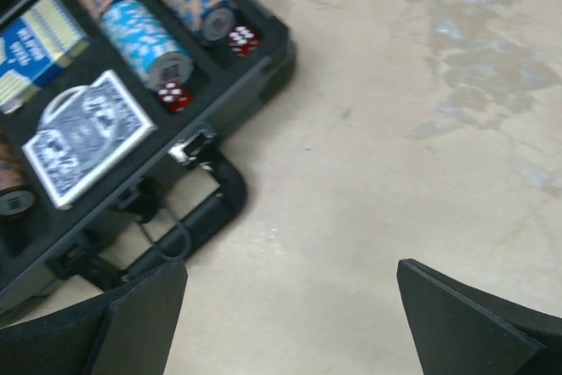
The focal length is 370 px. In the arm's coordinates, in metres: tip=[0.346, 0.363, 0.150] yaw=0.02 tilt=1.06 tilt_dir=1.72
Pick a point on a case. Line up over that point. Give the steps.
Case: pixel (46, 243)
Spot straight below the gripper: (334, 279)
Offset right in the picture ≈ -0.201 m
Offset up in the picture ≈ 0.026 m
Picture right, in the arm's axes = (cos(yaw), sin(yaw)) = (cos(0.02), sin(0.02)) = (1.000, 0.020)
Picture up, in the arm's axes = (-sin(yaw), cos(yaw)) = (-0.020, 1.000)
Move = offset right · picture right + offset up · picture up = -0.201 · (1.000, 0.020) + 0.026 · (-0.020, 1.000) = (-0.202, 0.022) m
Target = tip + move = (0.346, 0.363) + (-0.202, 0.022) = (0.144, 0.385) m
Length of the move = √((-0.202)² + 0.022²) = 0.203 m
Lined up before moving (within 0.02 m)? 0.203 ≥ 0.02, so no
